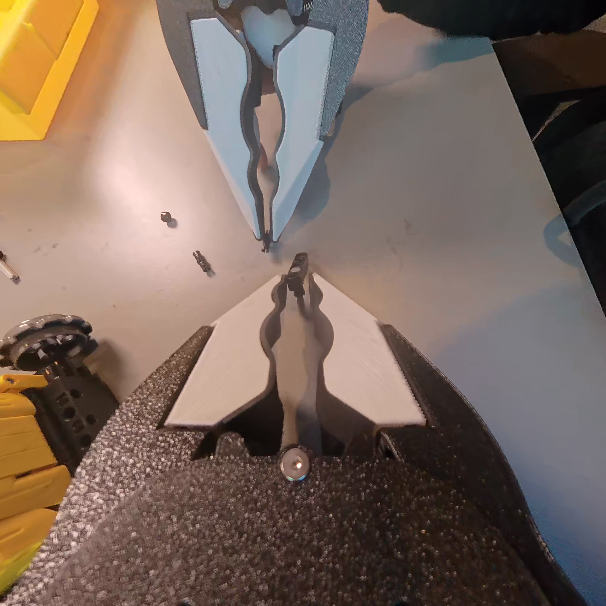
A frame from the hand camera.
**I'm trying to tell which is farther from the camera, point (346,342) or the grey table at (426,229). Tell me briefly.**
The grey table at (426,229) lies farther out.

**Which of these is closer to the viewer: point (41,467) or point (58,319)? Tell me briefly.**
Point (41,467), I think.

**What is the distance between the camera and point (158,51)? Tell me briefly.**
Estimated at 9.8 in.

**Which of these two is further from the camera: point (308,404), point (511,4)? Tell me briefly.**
Point (511,4), by depth.

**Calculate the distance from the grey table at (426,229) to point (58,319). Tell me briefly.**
Around 8.9 in, point to point.

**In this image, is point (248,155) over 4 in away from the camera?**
Yes

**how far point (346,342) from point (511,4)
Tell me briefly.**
Just about 12.3 in.

